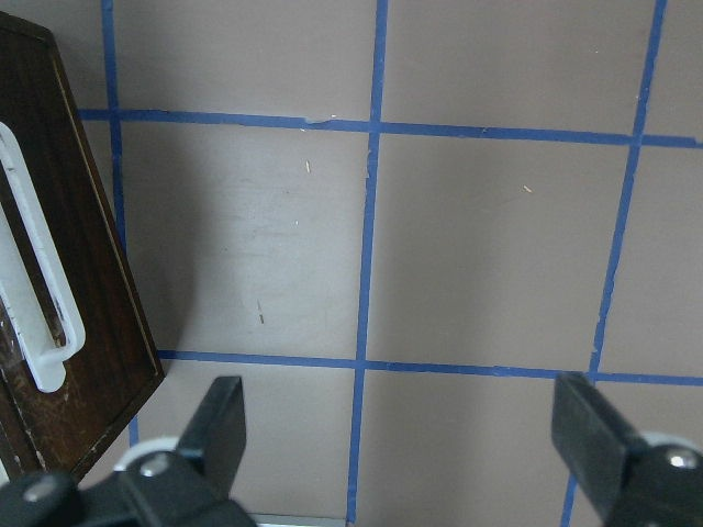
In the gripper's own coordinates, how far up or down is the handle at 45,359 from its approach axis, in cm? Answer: down: 6.7cm
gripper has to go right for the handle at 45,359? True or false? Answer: false
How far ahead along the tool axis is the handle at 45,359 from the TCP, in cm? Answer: 17.6cm
